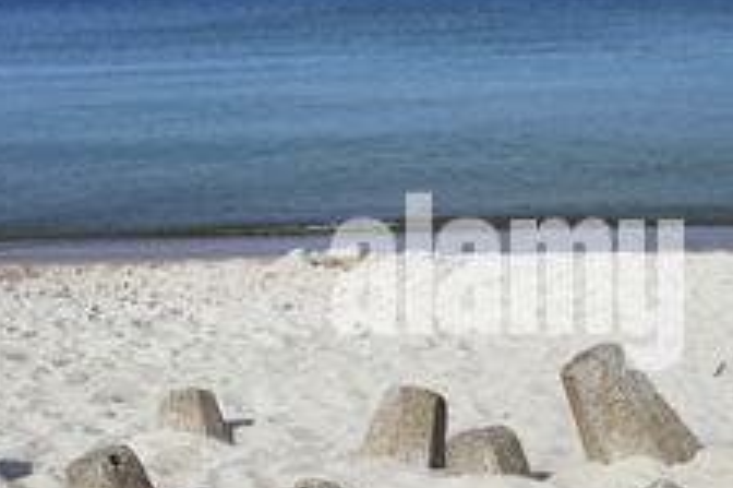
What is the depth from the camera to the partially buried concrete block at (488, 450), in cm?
553.1
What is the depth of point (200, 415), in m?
6.508
